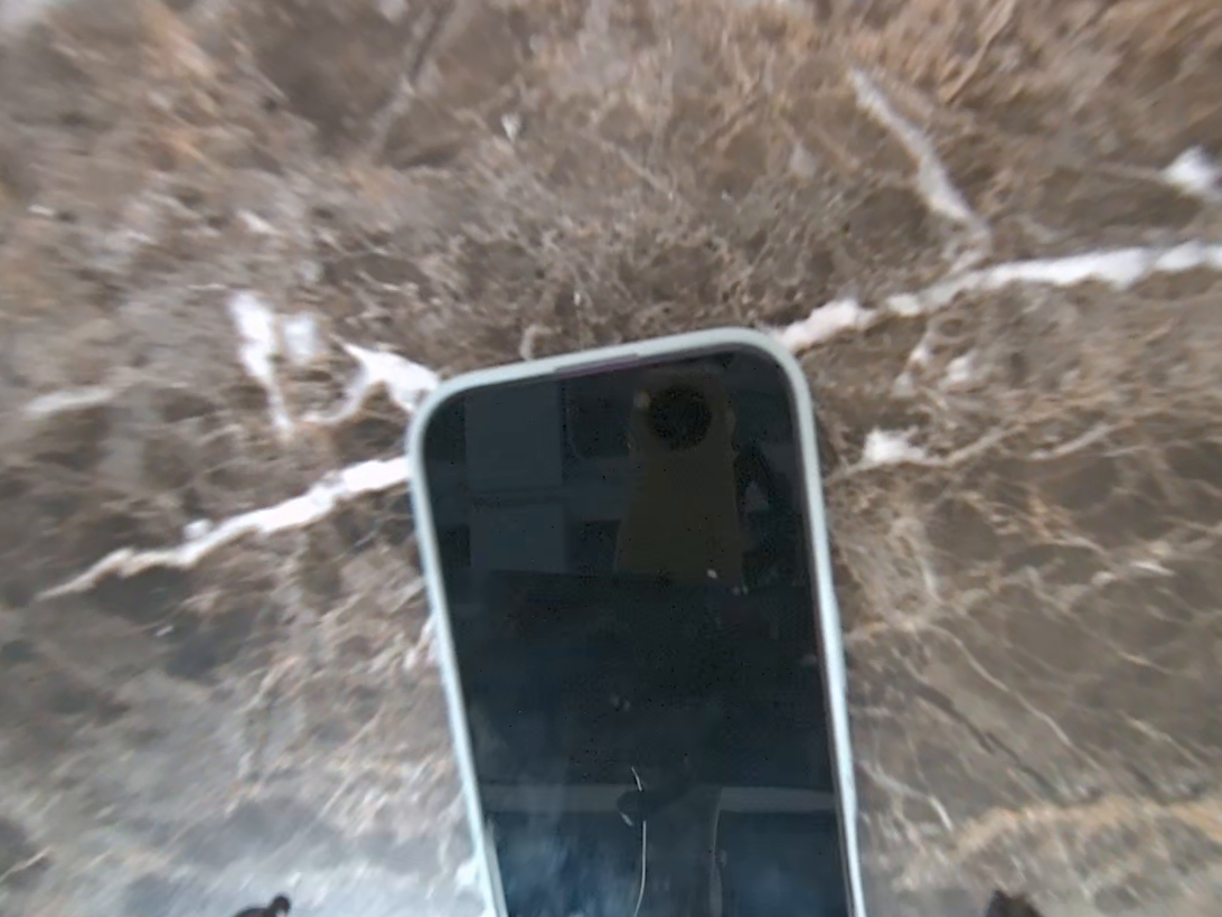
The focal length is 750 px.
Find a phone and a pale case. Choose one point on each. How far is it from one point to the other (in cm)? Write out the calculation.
Phone: at (640, 736), depth ≈ 14.5 cm
Pale case: at (835, 666), depth ≈ 14.1 cm
Offset in the image plane ≈ 3.9 cm
Depth offset = 14.5 − 14.1 = 0.4 cm
Total distance = √(offset in the image plane² + depth offset²) = √(3.9² + 0.4²) = 3.9 cm
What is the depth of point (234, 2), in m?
0.14
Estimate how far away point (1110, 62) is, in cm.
13.6
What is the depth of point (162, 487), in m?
0.15
